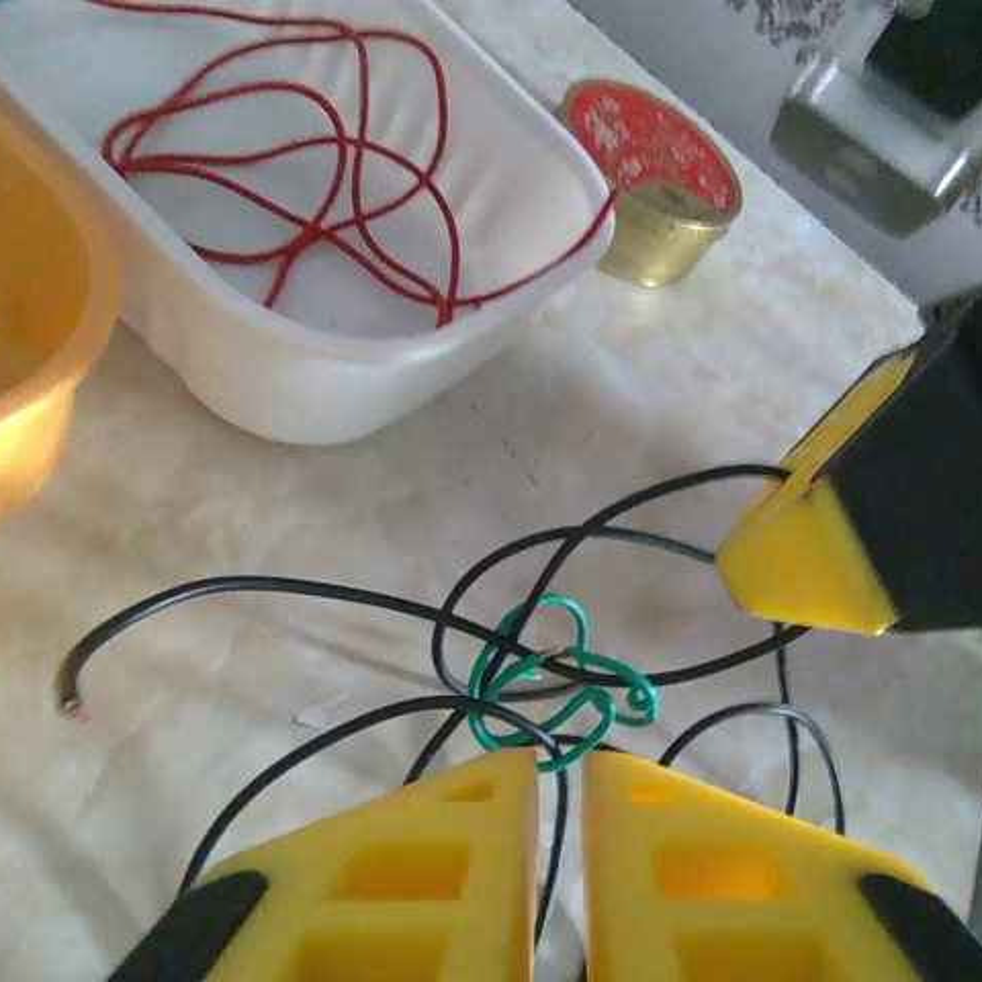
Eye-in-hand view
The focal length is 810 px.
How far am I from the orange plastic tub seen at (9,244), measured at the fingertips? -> 19.9 centimetres
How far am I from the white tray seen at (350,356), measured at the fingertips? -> 13.5 centimetres
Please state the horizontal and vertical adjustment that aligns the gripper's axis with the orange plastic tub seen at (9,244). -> left by 13.8 centimetres / up by 4.1 centimetres
